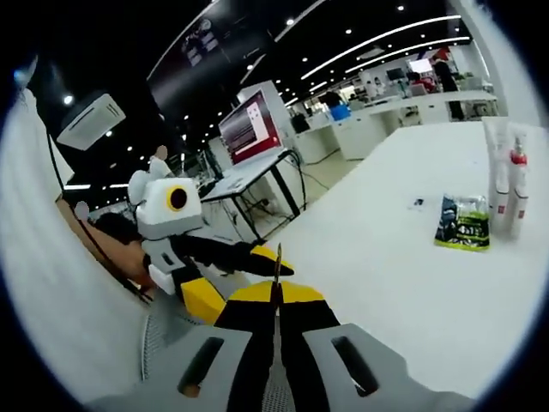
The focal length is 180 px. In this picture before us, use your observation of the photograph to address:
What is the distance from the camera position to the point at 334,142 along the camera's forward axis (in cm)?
385.4

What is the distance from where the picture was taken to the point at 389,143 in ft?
2.453

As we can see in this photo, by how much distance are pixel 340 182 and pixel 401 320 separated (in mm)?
526

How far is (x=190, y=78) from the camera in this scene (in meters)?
0.542

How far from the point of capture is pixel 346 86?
4.791 meters

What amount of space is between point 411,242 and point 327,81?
20.479 feet

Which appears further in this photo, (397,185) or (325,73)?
(325,73)

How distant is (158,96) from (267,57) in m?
3.886

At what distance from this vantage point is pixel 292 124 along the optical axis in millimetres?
3695

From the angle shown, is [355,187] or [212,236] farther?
[355,187]

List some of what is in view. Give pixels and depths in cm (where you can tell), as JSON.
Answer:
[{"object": "red-screen monitor", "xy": [248, 128], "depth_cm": 66.7}, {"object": "packet", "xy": [463, 223]}]

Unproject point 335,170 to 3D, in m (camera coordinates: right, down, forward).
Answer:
(1.002, -0.542, 2.911)

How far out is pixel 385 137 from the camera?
245.8 cm

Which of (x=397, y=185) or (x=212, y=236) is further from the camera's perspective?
(x=397, y=185)

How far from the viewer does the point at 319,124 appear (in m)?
3.276

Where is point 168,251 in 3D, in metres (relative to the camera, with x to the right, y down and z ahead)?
(-0.103, 0.047, 0.148)

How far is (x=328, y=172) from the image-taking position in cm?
300.3

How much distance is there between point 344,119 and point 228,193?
284.4cm
